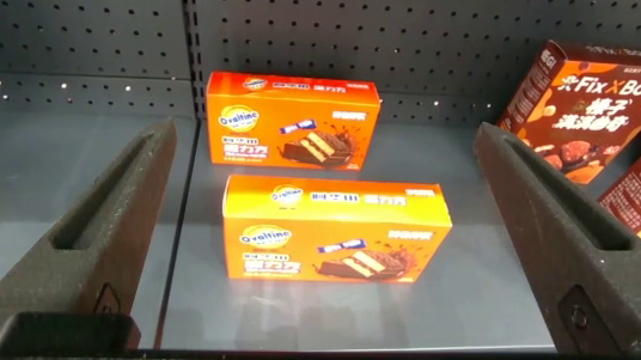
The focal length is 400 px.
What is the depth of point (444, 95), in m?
0.506
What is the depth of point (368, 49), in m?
0.456
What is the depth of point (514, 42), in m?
0.454
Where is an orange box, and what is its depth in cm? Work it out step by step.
Location: (333, 230)
Endpoints: (224, 226), (446, 234)
Span in pixels = √((446 − 224)² + (234 − 226)²) = 222 px
Physical span ≈ 17.5 cm
Distance from the camera = focal length × physical span / span in pixels = 400 × 17.5 / 222 = 31.5 cm
